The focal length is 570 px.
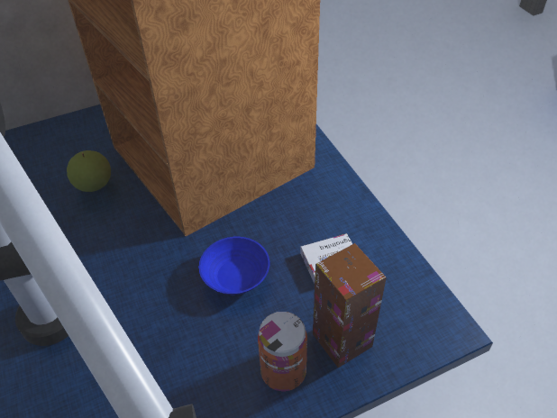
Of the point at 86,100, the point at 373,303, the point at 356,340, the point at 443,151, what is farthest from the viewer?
the point at 443,151

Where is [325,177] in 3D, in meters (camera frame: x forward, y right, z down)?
(1.181, 0.098, -0.066)

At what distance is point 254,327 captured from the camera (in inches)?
37.39

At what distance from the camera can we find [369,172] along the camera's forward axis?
2528mm

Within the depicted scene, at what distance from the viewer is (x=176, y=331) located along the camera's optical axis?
948 millimetres

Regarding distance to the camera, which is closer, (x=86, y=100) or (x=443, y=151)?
(x=86, y=100)

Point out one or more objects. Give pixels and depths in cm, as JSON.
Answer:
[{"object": "bowl", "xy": [234, 265], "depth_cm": 103.1}, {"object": "jar", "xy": [282, 350], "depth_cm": 78.5}, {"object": "box", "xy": [347, 304], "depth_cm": 76.5}]

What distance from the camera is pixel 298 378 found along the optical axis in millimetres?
856

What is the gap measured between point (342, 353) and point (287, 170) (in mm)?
415

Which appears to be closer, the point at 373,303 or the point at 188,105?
the point at 373,303

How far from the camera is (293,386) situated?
865mm

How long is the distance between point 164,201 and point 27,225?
442 millimetres

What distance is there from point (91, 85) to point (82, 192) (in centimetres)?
29.4

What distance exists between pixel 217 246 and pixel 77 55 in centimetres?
56.7

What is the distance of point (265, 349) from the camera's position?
80.0cm

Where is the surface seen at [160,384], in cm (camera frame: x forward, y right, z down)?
(88.7, -18.1, 27.0)

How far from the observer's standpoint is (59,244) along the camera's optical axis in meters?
0.709

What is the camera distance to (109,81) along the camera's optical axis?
111.4 cm
